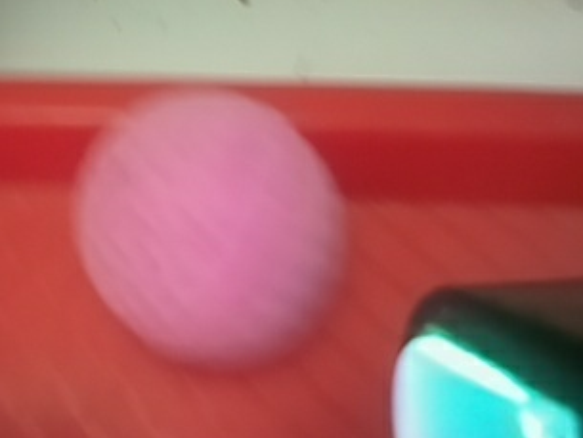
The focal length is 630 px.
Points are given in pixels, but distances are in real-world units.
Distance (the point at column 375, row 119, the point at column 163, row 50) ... 2 inches
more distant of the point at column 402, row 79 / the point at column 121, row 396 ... the point at column 402, row 79
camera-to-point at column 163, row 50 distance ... 6 inches
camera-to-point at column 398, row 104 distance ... 5 inches
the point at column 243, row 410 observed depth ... 5 inches
